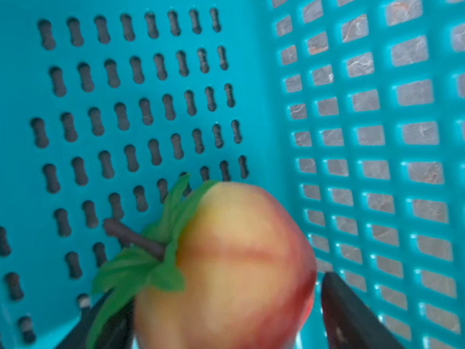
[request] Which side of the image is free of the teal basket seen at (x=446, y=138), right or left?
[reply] Left.
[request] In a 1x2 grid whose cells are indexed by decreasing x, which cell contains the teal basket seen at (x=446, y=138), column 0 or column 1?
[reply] Column 0.
